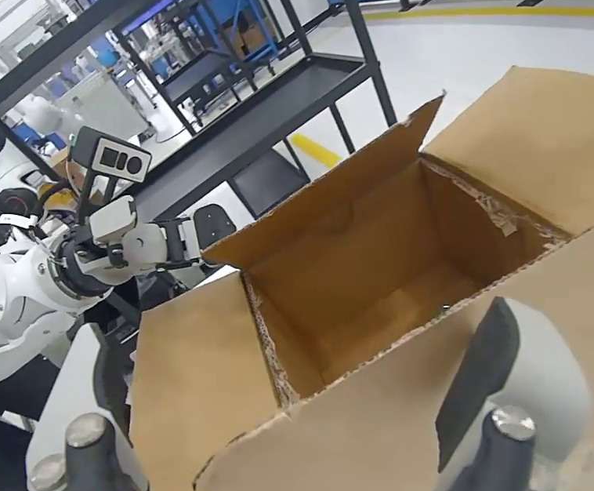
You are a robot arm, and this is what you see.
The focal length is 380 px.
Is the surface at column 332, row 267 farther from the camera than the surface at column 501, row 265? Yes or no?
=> Yes
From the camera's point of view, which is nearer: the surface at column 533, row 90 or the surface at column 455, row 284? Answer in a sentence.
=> I'd say the surface at column 533, row 90.
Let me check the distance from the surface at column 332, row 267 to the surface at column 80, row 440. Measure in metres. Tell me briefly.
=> Roughly 0.386 m.
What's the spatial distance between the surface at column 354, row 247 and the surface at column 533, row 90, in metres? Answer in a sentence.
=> I'd say 0.231 m.
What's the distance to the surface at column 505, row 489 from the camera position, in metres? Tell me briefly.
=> Close to 0.058 m.
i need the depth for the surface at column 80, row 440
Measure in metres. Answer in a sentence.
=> It's 0.068 m away.
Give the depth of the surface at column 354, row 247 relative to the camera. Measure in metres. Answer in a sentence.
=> Its depth is about 0.441 m.
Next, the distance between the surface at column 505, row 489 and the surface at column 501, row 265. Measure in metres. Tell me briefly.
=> About 0.331 m.
